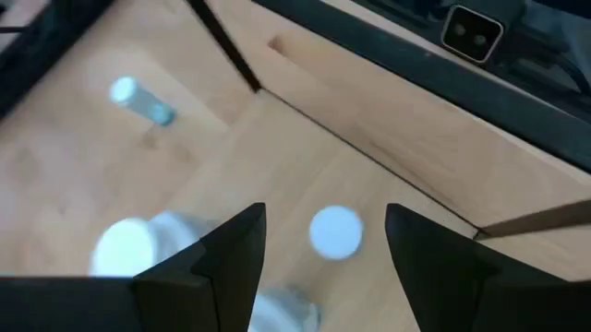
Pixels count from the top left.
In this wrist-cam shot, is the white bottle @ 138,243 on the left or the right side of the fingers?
My answer: left.

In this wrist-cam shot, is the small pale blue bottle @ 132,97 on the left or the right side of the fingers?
My answer: left.

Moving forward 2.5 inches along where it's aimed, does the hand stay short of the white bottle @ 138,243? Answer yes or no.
no

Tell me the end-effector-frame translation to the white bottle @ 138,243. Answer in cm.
Measured from the fingertips in gripper coordinates, the white bottle @ 138,243 lies 9.1 centimeters to the left, 3.2 centimeters down and 3.2 centimeters forward.

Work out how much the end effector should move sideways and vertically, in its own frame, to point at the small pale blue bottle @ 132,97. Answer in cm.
It's 16.6 centimeters to the left and 2.3 centimeters up in the gripper's frame.

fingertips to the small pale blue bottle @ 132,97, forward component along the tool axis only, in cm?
Estimated 18.8 centimeters.

